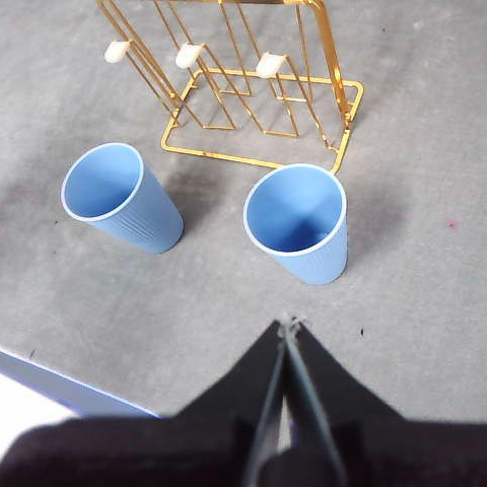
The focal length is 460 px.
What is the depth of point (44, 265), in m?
0.529
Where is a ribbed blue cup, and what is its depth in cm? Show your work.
Location: (113, 192)
Edges: (71, 168), (180, 217)
Span in the image = √((180 − 71)² + (217 − 168)²) = 120 px
True span ≈ 11.4 cm
Distance = focal length × true span / span in the image = 460 × 11.4 / 120 = 43.7 cm
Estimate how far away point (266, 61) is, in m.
0.378
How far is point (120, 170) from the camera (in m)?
0.461
